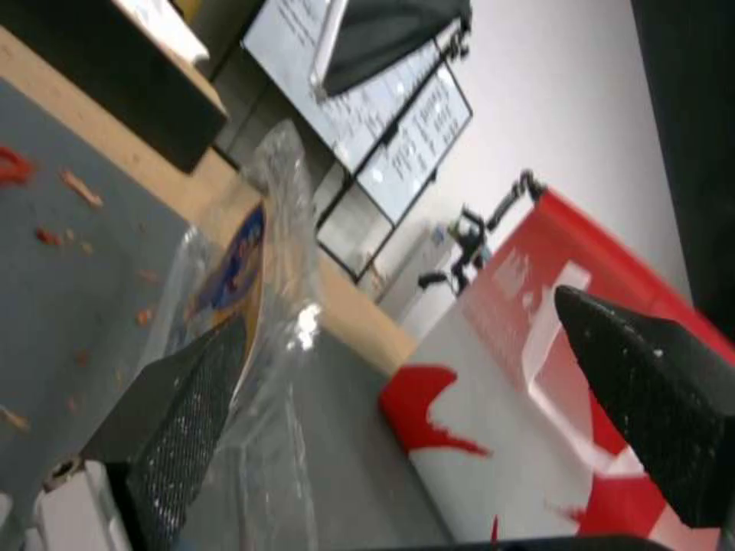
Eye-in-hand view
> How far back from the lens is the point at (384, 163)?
approximately 105.3 in
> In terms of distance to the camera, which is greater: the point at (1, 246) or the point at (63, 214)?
the point at (63, 214)
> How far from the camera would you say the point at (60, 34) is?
approximately 13.8 in
